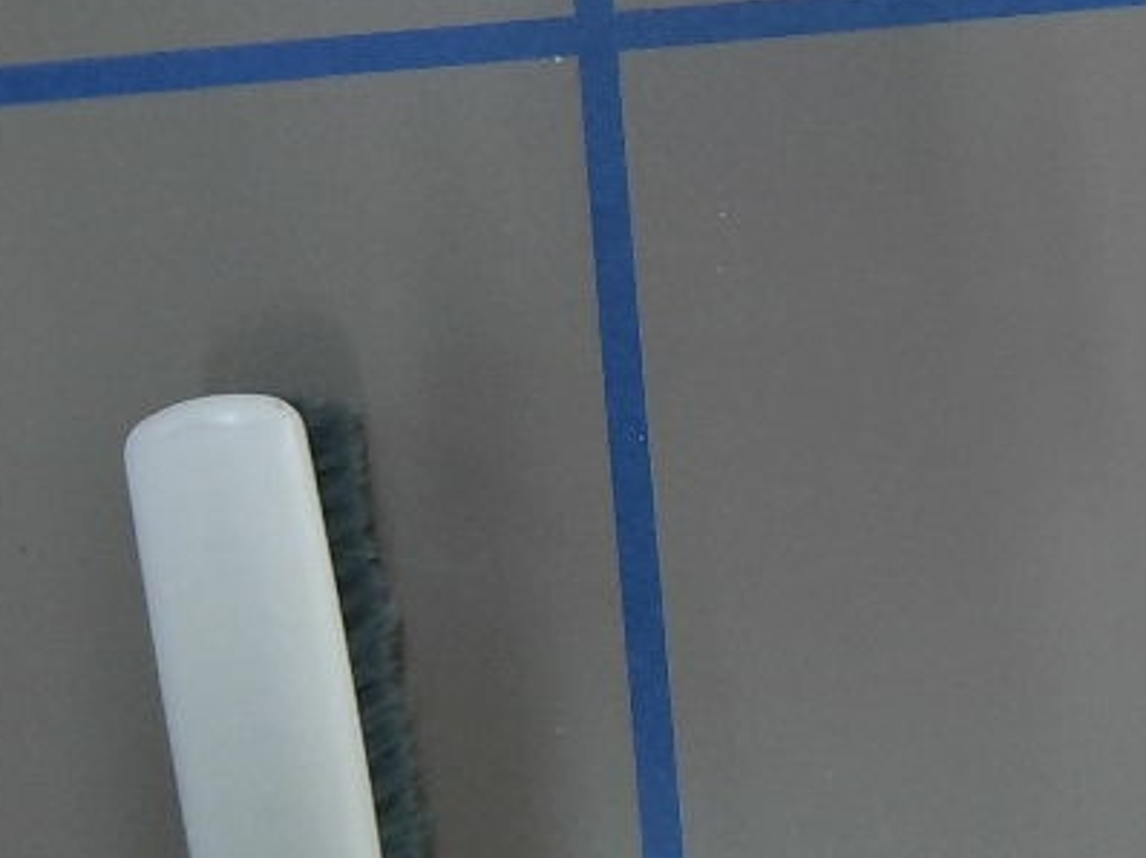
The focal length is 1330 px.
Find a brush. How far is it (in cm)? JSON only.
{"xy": [274, 631], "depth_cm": 28.9}
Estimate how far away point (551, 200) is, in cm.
33.2
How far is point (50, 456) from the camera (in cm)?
32.9
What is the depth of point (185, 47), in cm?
33.3
